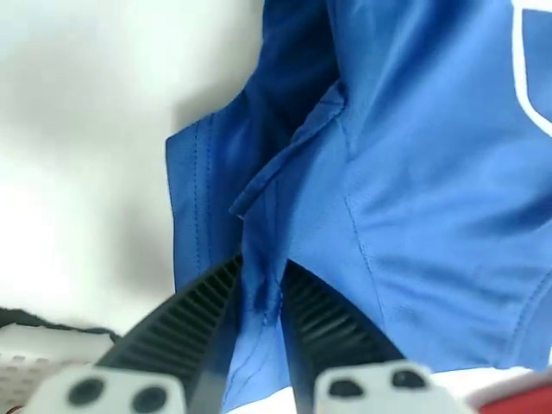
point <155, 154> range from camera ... 15.6 cm
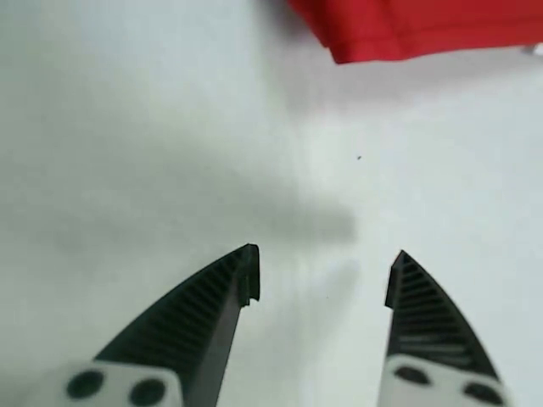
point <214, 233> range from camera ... 13.5 cm
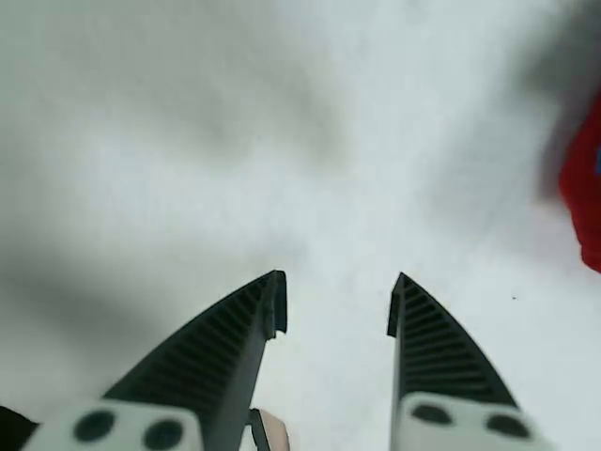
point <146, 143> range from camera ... 15.1 cm
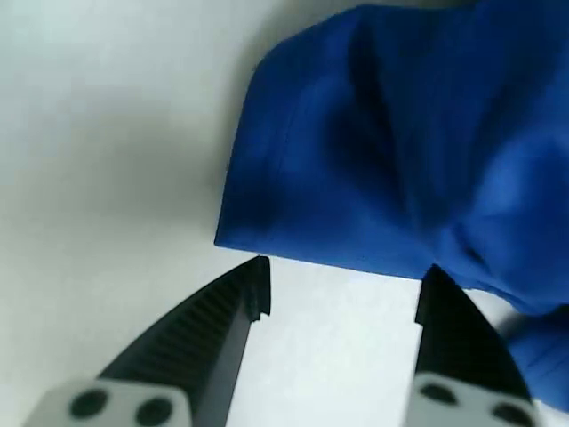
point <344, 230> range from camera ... 14.6 cm
